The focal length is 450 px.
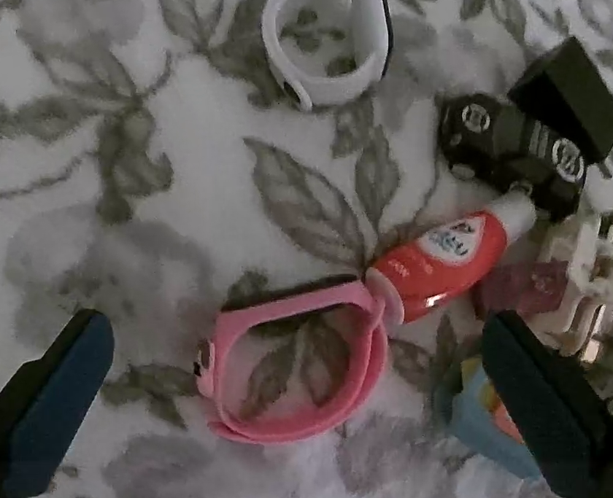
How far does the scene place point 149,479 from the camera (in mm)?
133

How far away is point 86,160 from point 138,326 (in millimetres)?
60

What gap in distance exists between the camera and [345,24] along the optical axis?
0.170 metres

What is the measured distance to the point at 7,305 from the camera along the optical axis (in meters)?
0.128

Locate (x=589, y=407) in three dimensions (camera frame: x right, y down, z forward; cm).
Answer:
(5.5, 3.3, 7.2)

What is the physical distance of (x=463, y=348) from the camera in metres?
0.164

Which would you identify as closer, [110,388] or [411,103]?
[110,388]

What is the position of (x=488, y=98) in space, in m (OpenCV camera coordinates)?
(0.074, -0.059, 0.163)

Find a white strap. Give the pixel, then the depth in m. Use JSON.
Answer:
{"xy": [333, 36], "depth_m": 0.167}

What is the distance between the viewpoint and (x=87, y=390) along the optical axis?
95 mm

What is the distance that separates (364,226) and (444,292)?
38 millimetres

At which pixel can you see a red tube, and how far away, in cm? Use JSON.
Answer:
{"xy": [442, 262], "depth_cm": 14.3}

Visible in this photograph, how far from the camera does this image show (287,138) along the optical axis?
158mm

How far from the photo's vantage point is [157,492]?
133mm

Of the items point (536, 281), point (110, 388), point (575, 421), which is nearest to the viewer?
point (575, 421)

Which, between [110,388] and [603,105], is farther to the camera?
[603,105]

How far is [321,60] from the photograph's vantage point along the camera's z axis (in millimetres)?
165

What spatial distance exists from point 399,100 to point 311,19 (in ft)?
0.163

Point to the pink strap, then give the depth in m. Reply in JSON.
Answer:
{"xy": [296, 364], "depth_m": 0.149}

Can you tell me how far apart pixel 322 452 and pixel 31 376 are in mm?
103
